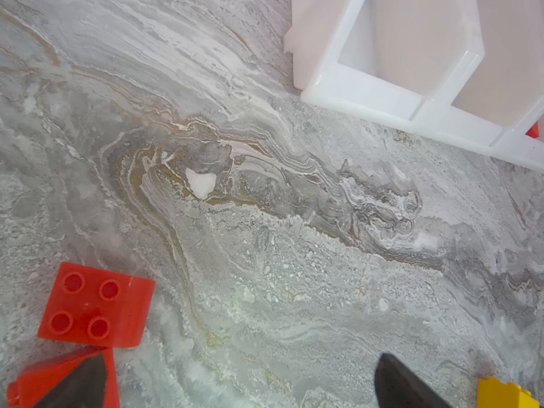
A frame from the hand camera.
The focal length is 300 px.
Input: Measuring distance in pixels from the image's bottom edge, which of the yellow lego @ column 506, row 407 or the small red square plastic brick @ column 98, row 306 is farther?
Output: the small red square plastic brick
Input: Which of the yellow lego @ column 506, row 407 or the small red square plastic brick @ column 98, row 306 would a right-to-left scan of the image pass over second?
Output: the small red square plastic brick
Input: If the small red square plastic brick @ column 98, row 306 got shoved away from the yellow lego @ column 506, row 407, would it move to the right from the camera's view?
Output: no
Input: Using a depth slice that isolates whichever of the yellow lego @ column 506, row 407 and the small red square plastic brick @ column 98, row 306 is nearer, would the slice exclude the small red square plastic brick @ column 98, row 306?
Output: no
